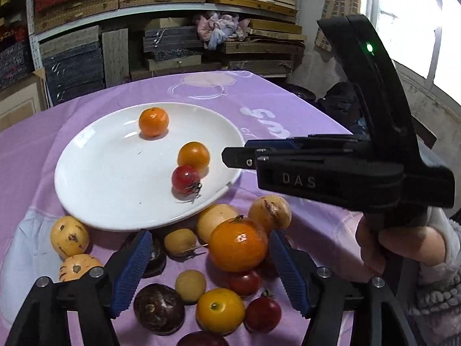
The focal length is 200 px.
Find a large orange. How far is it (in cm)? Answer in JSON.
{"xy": [238, 245], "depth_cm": 13.9}
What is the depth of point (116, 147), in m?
0.289
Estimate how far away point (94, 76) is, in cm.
101.1
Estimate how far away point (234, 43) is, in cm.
109.3
